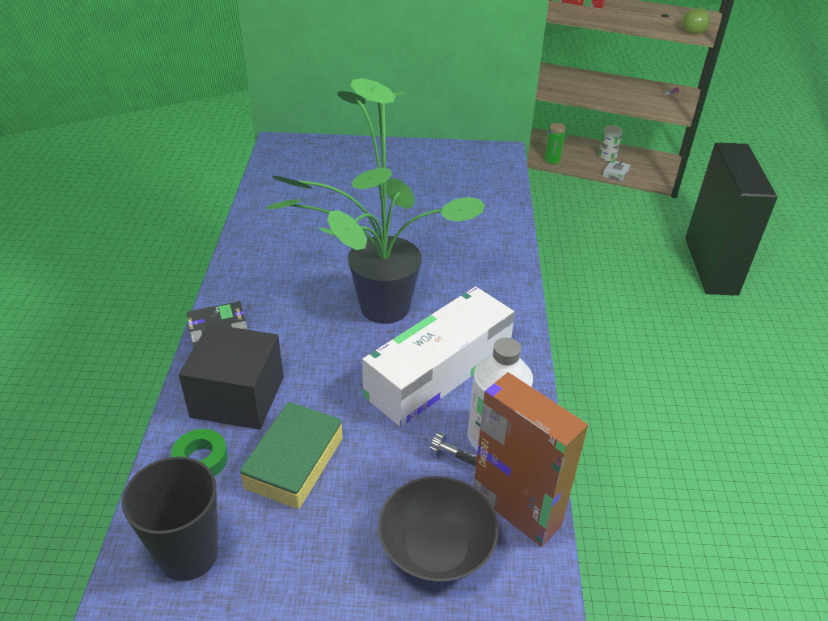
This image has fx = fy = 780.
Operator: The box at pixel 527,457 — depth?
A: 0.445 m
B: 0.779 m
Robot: B
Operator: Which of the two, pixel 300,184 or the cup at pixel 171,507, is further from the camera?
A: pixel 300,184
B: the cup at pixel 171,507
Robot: A
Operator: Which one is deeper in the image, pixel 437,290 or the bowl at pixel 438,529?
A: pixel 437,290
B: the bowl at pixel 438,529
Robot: A
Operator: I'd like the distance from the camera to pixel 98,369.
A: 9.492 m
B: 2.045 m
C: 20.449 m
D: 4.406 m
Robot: B
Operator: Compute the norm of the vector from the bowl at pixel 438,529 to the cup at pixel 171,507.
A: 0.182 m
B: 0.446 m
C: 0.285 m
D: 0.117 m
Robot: C
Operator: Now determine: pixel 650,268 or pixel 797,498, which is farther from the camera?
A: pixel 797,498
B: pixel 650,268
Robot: B
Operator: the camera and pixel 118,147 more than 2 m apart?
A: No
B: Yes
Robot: B
